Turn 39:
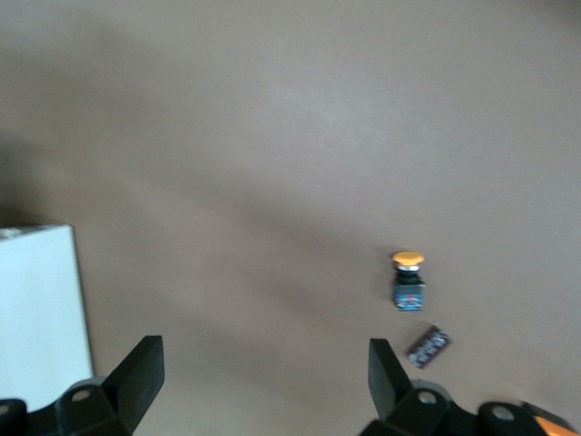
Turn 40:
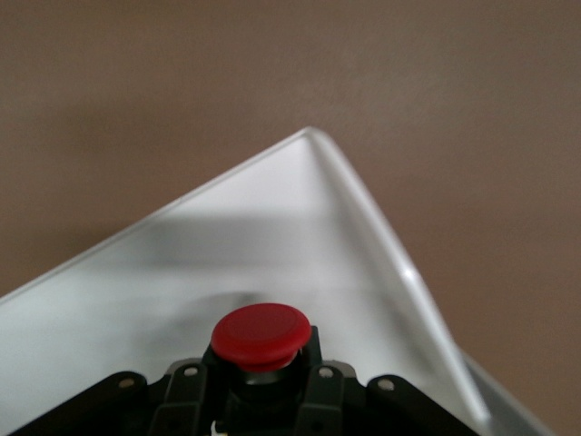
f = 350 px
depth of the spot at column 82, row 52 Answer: It's roughly 0.305 m from the lens.
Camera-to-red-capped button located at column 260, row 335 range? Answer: Around 0.130 m.
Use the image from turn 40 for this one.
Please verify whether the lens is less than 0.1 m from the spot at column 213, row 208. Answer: no
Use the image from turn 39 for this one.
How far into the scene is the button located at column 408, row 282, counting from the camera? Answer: Depth: 0.494 m.
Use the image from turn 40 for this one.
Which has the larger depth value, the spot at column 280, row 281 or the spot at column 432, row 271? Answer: the spot at column 432, row 271
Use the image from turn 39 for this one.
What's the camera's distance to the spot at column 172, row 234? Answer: Its depth is about 0.532 m.
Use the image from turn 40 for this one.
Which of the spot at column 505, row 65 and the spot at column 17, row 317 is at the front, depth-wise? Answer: The spot at column 17, row 317 is nearer.
